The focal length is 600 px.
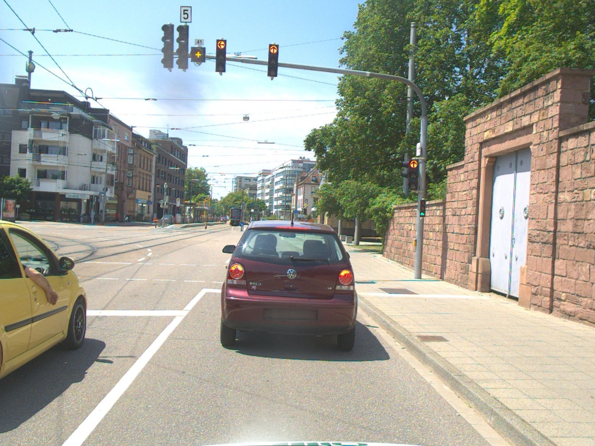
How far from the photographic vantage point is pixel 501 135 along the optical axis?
12.7 m

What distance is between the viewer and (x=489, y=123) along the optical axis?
1318 cm

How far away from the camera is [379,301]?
10994mm

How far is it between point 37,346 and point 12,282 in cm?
74

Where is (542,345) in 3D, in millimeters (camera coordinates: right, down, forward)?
(2826, 1348, 6987)

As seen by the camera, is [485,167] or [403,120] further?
[403,120]

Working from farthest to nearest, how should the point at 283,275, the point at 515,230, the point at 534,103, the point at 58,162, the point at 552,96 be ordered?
the point at 58,162, the point at 515,230, the point at 534,103, the point at 552,96, the point at 283,275

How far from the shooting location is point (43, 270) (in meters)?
6.16

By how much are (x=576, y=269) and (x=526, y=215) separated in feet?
8.52

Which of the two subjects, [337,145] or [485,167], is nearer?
[485,167]

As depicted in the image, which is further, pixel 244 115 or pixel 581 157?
pixel 244 115

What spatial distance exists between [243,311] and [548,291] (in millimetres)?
5902

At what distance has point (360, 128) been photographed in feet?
89.5

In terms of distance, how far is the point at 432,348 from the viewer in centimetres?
692

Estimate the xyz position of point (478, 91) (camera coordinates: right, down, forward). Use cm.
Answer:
(804, -560, 2686)

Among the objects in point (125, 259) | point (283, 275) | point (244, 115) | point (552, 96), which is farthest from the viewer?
point (244, 115)

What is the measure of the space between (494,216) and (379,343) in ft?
22.9

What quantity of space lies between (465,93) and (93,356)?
2290 cm

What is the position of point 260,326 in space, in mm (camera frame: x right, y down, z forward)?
(-415, 1101, 6699)

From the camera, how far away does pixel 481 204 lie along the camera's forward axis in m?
13.7

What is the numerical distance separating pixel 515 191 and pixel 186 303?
695 cm

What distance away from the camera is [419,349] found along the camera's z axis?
704cm

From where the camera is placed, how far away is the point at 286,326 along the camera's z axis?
261 inches
